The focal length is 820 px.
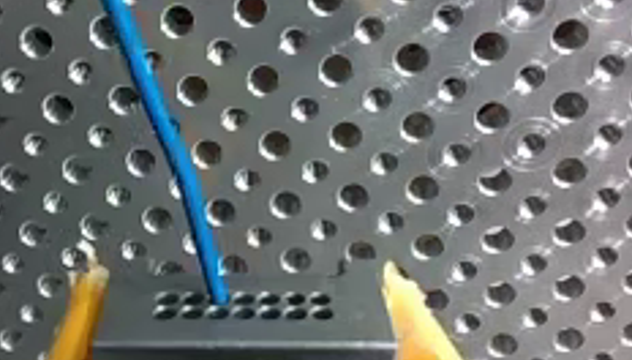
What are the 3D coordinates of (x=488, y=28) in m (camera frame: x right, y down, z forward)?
(0.045, -0.040, 0.221)

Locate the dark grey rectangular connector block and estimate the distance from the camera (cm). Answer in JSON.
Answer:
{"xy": [243, 347], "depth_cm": 10.5}

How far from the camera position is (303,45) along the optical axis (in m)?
0.224

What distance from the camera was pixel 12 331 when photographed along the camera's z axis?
10.60 inches

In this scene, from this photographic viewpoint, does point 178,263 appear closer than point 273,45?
No

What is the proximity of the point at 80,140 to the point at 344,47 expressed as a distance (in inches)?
3.19

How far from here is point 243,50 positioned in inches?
8.78

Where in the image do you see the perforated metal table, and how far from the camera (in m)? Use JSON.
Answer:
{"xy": [538, 110], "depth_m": 0.232}

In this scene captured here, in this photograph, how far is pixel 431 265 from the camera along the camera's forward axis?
257 millimetres

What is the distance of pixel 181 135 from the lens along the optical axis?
0.769ft

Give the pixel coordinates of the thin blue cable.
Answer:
[148,96]

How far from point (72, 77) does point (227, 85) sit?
4.4 centimetres

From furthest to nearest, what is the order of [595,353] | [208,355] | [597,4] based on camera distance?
1. [595,353]
2. [597,4]
3. [208,355]

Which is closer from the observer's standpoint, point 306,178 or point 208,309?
point 208,309

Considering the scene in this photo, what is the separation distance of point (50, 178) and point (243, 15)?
0.077m

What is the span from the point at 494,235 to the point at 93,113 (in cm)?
12.7

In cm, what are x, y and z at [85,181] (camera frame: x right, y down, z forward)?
(-6.9, 0.0, 24.2)

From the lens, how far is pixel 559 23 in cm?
22.1

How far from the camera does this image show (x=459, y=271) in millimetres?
261

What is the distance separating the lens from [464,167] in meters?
0.240
